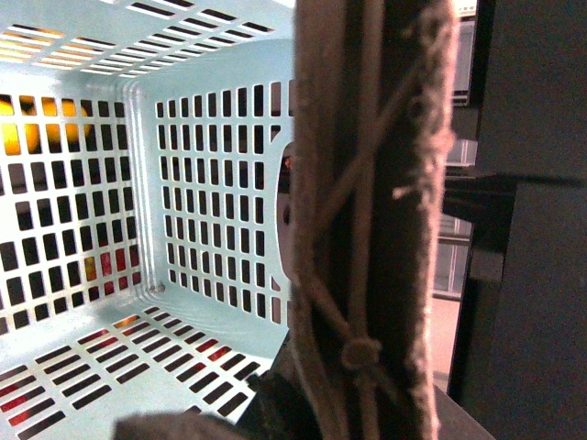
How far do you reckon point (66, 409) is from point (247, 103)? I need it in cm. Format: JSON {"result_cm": 24.9}
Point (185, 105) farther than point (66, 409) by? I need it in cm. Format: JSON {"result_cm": 6.0}
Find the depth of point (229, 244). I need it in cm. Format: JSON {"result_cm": 32.1}
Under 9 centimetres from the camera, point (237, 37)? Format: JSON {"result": false}
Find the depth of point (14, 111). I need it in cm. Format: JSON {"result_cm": 25.3}
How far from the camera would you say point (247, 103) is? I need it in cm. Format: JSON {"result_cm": 27.6}
